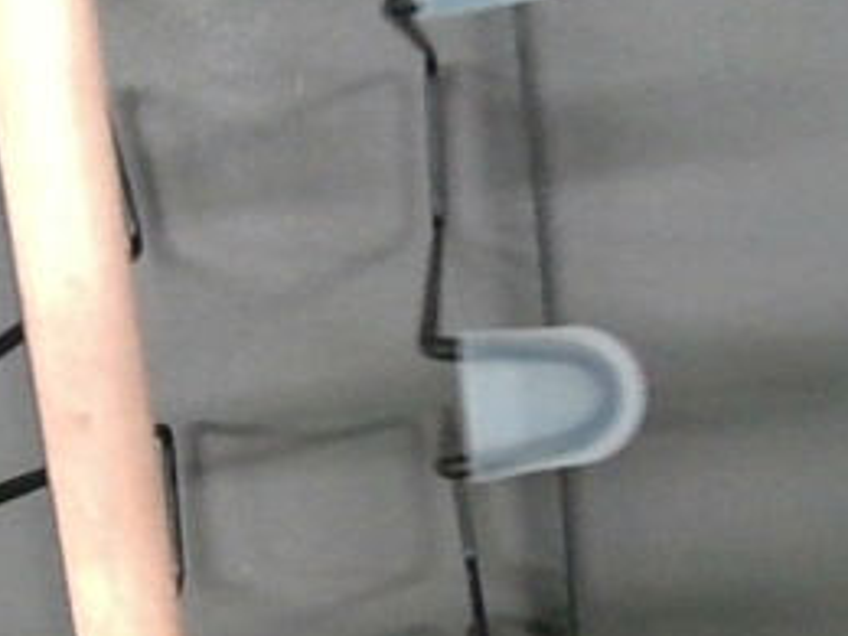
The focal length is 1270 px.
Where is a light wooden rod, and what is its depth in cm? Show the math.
Location: (89, 425)
Edge pixels: (45, 430), (151, 414)
Size in pixels = sqrt((151 - 45)^2 + (430 - 414)^2) = 107 px
Real size ≈ 1.2 cm
Depth = focal length * real size / size in pixels = 1270 * 1.2 / 107 = 14.2 cm
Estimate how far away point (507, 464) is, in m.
0.17
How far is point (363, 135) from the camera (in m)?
0.32
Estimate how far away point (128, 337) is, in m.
0.14
